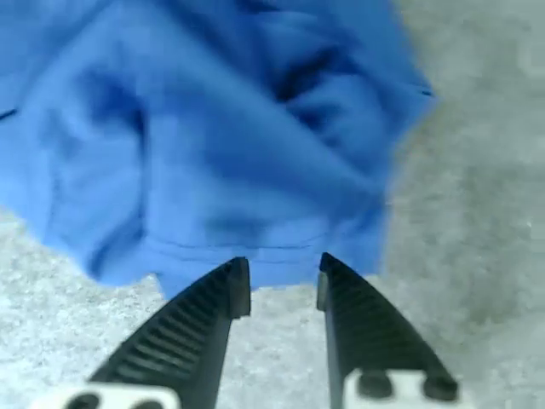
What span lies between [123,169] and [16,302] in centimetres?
10.3

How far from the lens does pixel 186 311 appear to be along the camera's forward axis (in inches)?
4.04

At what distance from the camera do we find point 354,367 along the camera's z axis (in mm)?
83

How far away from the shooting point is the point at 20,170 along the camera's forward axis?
0.160 m

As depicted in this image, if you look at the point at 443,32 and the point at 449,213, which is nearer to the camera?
the point at 443,32

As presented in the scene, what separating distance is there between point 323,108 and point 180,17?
2.31 inches

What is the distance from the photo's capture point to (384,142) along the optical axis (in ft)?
0.507

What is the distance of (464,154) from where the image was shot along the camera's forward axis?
170 mm

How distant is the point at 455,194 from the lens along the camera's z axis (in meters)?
0.179

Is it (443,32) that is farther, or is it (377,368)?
(443,32)

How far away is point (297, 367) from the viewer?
224mm

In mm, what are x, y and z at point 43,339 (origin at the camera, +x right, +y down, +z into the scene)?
(-122, 72, 207)

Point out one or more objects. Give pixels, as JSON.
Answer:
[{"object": "blue shirt", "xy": [220, 145]}]

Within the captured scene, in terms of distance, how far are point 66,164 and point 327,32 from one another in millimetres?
112

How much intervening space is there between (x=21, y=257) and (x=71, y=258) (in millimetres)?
24

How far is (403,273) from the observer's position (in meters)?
0.199

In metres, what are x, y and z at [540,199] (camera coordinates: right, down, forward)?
(0.127, -0.003, 0.182)

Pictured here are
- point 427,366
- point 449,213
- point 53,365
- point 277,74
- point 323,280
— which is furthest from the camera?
point 53,365
